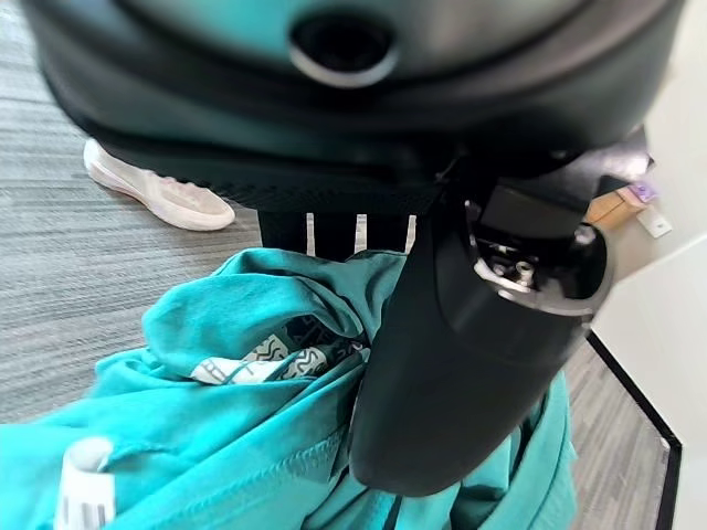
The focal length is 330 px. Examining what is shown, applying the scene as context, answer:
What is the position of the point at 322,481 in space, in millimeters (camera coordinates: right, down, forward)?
(-12, 54, 89)

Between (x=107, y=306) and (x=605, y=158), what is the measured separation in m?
0.68

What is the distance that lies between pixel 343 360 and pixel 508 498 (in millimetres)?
65

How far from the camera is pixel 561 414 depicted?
0.352ft

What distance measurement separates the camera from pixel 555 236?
65 millimetres

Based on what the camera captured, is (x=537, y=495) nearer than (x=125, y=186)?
Yes

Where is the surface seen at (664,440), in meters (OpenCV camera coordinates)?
(0.975, 0.536, 1.096)

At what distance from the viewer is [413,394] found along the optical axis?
0.239ft

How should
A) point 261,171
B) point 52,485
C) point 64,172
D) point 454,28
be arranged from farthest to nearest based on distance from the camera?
point 64,172, point 52,485, point 261,171, point 454,28

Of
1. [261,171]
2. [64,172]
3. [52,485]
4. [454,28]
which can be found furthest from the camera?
[64,172]

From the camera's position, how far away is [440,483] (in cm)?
8.6

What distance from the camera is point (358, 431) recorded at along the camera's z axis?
0.09m

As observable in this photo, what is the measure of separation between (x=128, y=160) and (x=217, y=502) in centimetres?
7.9

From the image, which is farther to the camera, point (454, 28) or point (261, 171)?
point (261, 171)

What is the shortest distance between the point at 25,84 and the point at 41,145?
0.561 ft

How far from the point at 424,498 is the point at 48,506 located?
0.10 meters

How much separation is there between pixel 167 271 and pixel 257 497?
638 millimetres

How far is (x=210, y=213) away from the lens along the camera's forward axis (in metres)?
0.69

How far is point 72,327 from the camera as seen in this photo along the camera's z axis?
0.51m

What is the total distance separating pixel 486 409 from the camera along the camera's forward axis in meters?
0.07

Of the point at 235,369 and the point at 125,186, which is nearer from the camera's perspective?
the point at 235,369

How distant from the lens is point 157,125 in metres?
0.05

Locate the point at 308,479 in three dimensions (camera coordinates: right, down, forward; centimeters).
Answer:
(-1.6, 5.3, 8.8)
